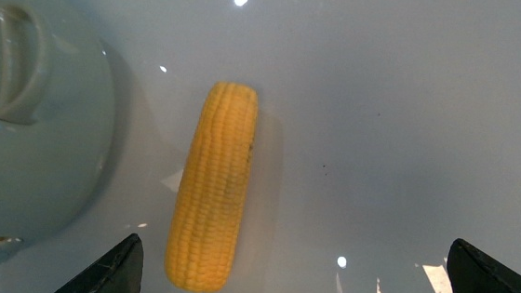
### Would the hand remain short of the corn following a 13 inches forward move along its axis? True or false?
false

### In order to align with the corn, should the arm translate left or right?
Measured against the claw, the corn lies left.

